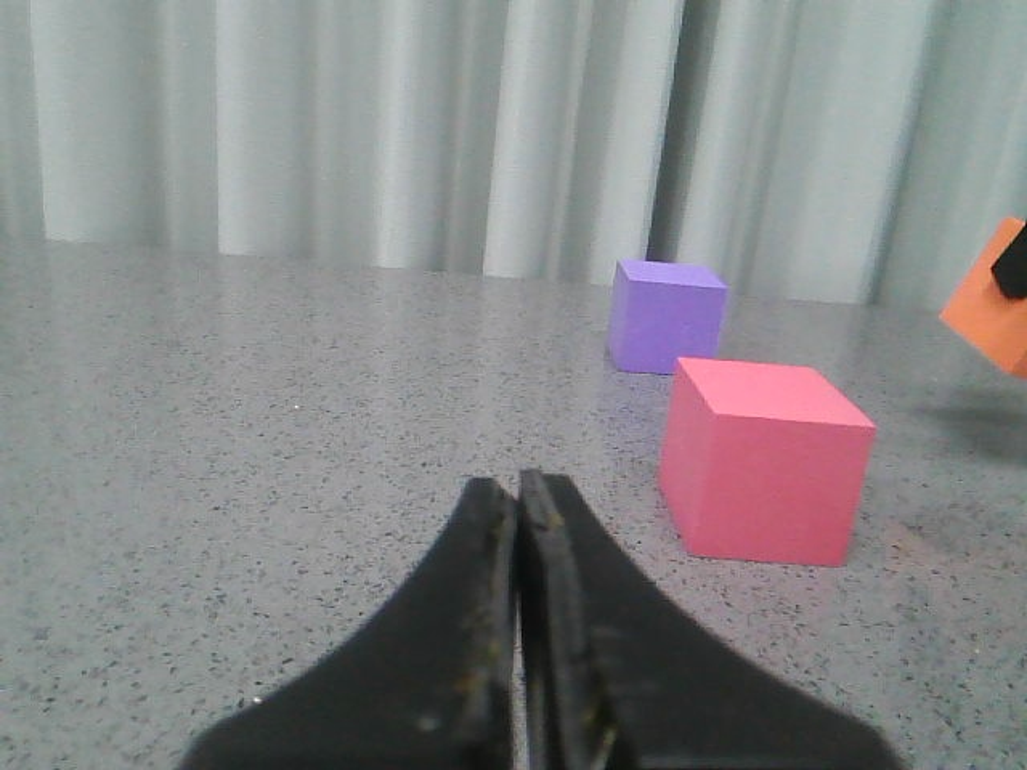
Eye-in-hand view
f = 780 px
Which side of the image, left or right, is farther from the red-pink cube at pixel column 764, row 457?
Answer: left
Which way must the camera pan, right or left, for the red-pink cube at pixel column 764, row 457 to arrive at the middle of the frame?
Answer: right
